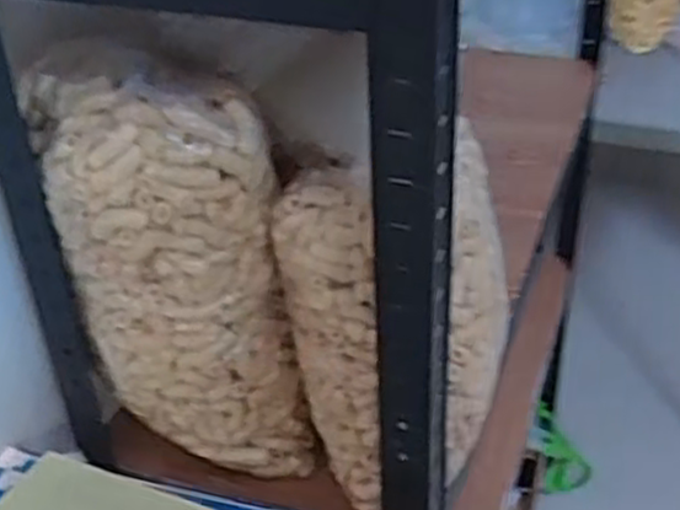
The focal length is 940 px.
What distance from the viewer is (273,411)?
0.731 m

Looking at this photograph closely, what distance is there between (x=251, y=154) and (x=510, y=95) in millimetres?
774

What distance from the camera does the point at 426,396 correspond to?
0.627 meters

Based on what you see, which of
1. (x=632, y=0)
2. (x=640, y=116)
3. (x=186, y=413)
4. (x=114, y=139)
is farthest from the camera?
(x=632, y=0)

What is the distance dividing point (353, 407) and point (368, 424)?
0.017 m

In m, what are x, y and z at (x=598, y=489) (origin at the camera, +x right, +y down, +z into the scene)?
(0.477, 0.434, 1.727)

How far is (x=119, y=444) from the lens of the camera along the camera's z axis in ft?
2.525

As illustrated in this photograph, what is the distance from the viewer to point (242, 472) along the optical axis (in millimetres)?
751

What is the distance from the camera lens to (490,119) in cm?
125.0

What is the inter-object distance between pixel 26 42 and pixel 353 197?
0.280m

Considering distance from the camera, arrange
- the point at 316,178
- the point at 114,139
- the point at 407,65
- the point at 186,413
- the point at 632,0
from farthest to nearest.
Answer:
1. the point at 632,0
2. the point at 186,413
3. the point at 316,178
4. the point at 114,139
5. the point at 407,65

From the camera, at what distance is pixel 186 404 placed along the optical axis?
0.701 meters

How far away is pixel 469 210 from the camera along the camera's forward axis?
674 mm

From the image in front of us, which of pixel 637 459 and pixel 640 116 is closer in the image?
pixel 640 116

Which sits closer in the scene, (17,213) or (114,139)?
(114,139)

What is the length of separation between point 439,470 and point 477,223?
0.594ft

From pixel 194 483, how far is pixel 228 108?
1.015ft

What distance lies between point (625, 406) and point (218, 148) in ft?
4.479

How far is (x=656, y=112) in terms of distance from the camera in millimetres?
1444

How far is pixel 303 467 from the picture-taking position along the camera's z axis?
29.49 inches

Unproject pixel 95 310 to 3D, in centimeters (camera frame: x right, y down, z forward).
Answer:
(-17.3, 3.9, 67.4)

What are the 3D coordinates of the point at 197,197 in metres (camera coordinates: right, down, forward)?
(-0.091, -0.037, 0.604)

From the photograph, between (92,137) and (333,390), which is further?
(333,390)
